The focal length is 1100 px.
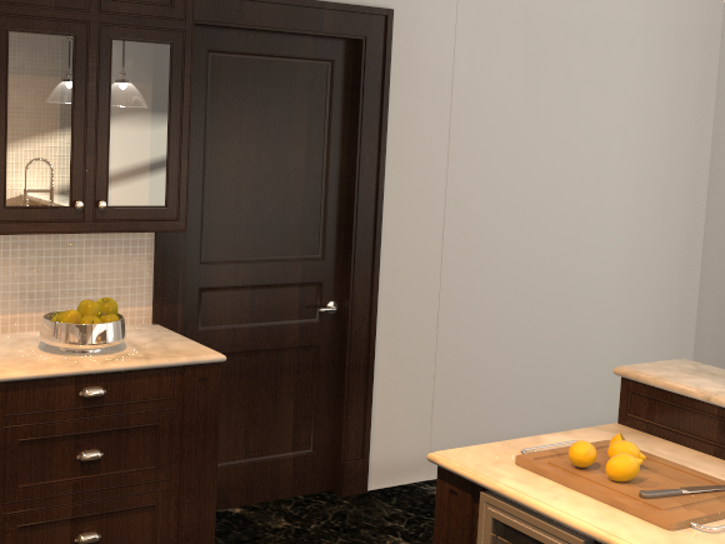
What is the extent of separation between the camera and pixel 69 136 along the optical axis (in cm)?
405

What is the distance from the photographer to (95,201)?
4148mm

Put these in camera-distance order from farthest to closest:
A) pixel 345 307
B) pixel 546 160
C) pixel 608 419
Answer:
pixel 608 419
pixel 546 160
pixel 345 307

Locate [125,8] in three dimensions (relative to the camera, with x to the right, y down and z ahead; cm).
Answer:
(-89, -99, 410)

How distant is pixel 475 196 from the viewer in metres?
5.58

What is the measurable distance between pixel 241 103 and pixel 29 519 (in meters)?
2.00

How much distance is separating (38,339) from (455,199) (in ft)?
7.27

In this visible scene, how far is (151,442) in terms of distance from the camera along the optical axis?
161 inches

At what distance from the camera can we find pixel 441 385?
18.5ft

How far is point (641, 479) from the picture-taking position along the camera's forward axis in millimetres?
2911

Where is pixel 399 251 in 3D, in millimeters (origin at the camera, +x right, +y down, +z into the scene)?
(178, -99, 5367)

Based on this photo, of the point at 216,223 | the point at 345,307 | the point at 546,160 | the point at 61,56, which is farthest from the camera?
the point at 546,160

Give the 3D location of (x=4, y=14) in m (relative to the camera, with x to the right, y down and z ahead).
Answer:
(-1.27, -0.91, 3.85)

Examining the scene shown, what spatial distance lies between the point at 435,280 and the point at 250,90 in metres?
1.37

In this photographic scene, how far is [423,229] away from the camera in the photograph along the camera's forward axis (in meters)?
5.43

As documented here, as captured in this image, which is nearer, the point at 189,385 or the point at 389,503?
the point at 189,385

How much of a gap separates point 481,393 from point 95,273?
88.2 inches

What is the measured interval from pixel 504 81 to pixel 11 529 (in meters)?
3.20

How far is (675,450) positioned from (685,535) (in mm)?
698

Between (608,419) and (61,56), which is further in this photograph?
(608,419)

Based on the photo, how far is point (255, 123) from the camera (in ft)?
16.2

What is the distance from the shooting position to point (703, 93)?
21.1 feet
